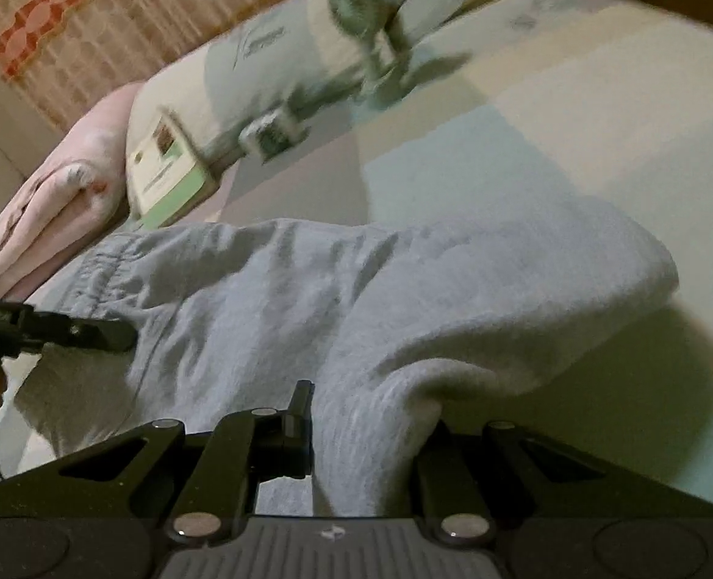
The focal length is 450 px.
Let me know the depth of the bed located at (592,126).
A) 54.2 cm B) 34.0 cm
B
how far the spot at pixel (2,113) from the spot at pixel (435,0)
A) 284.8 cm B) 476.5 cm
A
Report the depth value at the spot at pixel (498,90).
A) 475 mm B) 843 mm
A
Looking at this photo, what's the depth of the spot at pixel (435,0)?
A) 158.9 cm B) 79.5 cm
B
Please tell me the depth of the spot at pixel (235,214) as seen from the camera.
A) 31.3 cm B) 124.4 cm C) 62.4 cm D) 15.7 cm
C
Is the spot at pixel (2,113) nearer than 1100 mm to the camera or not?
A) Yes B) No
B
